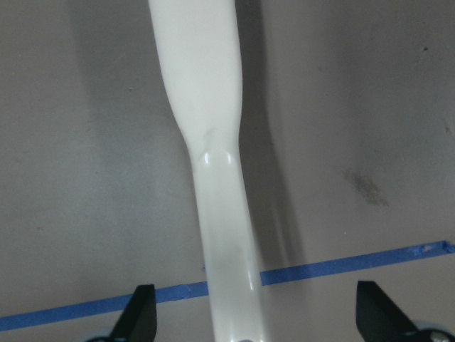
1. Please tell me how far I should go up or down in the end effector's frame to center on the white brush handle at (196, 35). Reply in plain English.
Estimate: 11.8 centimeters up.
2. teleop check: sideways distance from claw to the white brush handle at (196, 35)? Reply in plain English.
About 2.6 centimeters left, I think.
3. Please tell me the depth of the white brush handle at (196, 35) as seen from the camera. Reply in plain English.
The white brush handle at (196, 35) sits about 14.5 centimeters away.
